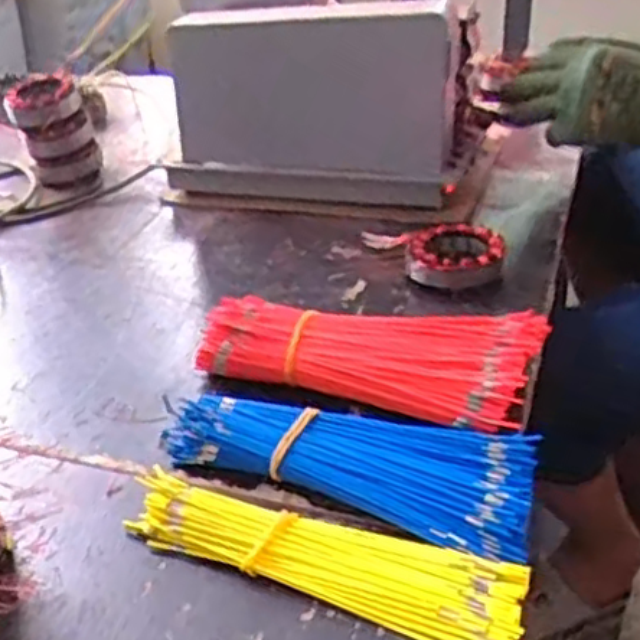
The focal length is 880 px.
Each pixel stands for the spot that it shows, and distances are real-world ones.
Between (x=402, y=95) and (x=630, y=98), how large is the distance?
206 mm

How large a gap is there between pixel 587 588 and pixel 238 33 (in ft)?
2.689

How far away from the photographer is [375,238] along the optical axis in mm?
851

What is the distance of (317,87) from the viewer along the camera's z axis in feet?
2.953

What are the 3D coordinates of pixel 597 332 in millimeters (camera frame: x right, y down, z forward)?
(267, 13, 885)

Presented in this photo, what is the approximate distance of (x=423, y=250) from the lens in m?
0.806

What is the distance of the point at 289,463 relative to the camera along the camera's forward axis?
572 mm

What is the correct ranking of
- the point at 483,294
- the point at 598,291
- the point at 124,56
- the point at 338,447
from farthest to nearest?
1. the point at 124,56
2. the point at 598,291
3. the point at 483,294
4. the point at 338,447

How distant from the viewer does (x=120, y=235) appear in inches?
37.71

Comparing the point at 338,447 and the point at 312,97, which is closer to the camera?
the point at 338,447

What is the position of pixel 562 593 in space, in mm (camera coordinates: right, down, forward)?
(307, 348, 1142)

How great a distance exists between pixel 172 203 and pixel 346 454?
1.705 feet

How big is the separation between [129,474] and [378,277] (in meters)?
0.310

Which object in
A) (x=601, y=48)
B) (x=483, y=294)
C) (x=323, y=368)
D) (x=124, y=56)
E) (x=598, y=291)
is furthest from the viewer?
(x=124, y=56)

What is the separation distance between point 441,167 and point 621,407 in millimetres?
296

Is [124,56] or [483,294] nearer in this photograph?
[483,294]

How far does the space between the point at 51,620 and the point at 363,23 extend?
60.4 cm

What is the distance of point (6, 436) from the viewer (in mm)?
636

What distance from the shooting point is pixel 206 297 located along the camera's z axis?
2.679 ft

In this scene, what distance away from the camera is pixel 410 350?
0.643 meters

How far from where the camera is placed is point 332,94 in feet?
2.938

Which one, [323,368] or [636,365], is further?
[636,365]

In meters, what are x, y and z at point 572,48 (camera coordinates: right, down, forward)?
(0.239, -0.258, 0.883)
